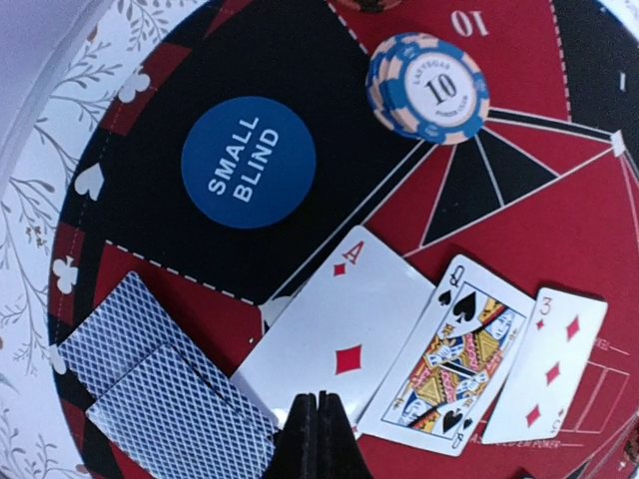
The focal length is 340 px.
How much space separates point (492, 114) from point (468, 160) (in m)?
0.03

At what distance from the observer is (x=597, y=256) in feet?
0.46

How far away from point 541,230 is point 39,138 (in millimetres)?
234

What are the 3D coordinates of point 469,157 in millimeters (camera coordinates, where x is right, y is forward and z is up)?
(63, 130, 32)

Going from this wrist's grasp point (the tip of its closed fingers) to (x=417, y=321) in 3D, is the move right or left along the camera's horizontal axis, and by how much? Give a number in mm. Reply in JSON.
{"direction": "right", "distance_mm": 40}

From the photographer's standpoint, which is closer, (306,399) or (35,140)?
(306,399)

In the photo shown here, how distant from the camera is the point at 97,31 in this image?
11.4cm

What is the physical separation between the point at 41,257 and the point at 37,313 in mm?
27

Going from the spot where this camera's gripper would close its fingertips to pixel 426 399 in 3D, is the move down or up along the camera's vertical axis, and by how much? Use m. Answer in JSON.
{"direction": "down", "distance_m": 0.021}

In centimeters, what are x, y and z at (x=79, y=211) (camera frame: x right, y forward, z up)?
(-9.7, 11.6, 1.0)

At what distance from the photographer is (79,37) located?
0.11m

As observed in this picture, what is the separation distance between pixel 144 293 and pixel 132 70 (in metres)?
0.09

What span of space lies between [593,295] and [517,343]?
0.193ft

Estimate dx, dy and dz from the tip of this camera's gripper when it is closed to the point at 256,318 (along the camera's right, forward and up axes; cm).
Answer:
(-2.3, 3.1, 2.0)

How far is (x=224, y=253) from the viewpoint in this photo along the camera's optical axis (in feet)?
0.40

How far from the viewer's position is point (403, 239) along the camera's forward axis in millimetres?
129

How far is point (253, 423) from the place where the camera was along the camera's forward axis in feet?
0.40

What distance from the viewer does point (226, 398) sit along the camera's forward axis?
0.394ft

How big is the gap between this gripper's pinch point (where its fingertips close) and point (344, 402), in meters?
0.04

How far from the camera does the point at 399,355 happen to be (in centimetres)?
13.0

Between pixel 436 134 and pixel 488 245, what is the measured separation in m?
0.06

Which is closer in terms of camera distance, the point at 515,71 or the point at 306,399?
the point at 306,399

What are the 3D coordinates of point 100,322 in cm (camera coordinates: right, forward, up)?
(-9.0, 11.8, -3.6)

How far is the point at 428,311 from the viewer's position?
5.10 inches
